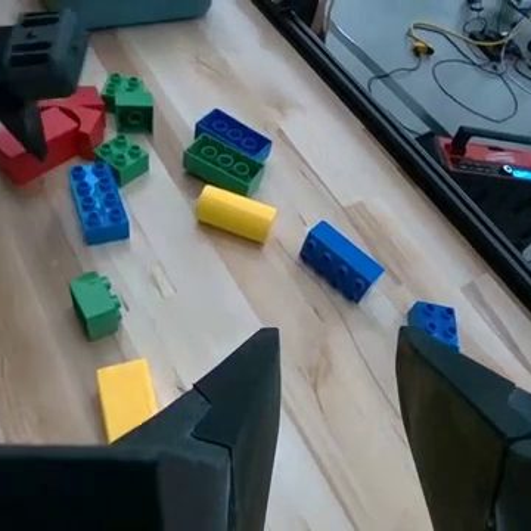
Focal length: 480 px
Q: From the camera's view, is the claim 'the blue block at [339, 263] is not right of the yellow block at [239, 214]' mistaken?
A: Yes.
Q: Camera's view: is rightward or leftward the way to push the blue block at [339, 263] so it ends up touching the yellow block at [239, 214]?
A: Leftward.
